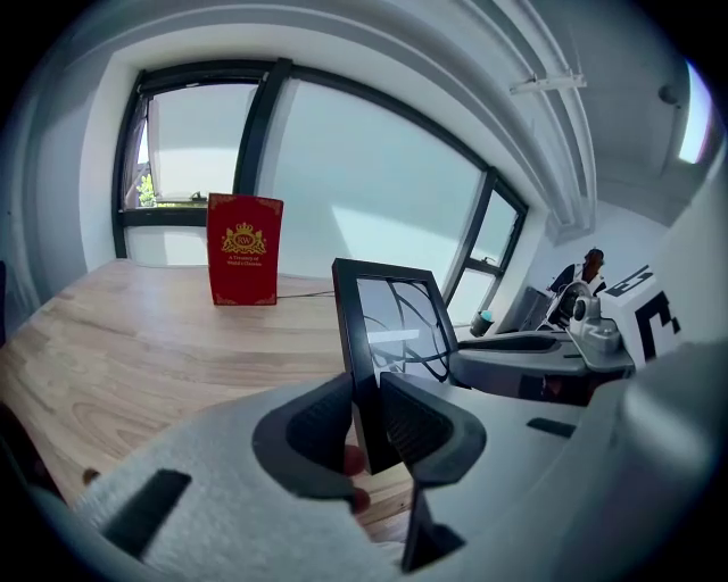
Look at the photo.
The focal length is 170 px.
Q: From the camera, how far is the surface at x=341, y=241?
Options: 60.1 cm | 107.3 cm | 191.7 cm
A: 107.3 cm
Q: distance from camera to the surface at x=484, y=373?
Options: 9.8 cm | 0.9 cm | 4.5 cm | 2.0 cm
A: 9.8 cm
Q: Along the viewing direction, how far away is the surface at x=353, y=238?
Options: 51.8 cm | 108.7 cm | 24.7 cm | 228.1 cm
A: 108.7 cm
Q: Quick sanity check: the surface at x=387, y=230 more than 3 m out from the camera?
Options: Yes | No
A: No
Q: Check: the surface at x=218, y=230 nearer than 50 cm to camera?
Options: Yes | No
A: Yes
